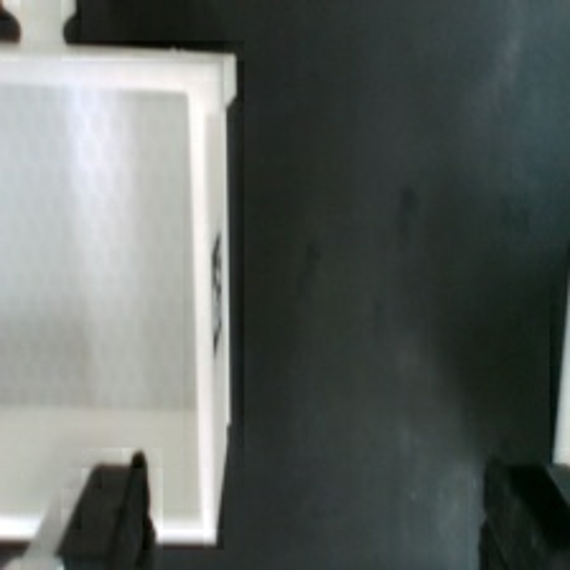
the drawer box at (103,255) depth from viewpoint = 15.6 centimetres
